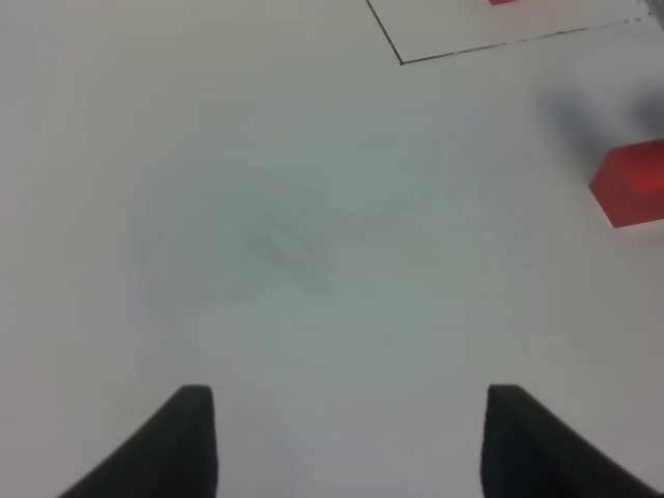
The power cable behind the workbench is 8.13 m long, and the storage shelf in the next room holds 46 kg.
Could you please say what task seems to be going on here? A gripper seems to be working with red blocks on a table, perhaps to pick up or place one.
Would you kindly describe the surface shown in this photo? A smooth, pale tabletop
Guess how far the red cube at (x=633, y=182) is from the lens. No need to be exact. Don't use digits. Four hundred twelve millimetres
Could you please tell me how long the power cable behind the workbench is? 8.13 m
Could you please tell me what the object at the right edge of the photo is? A red block
